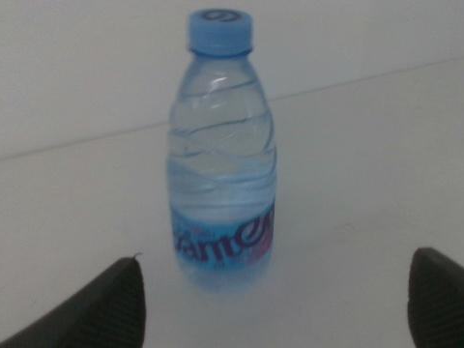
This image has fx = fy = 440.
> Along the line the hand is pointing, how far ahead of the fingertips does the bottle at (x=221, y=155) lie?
0.119 m
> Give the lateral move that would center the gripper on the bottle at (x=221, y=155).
left by 0.025 m
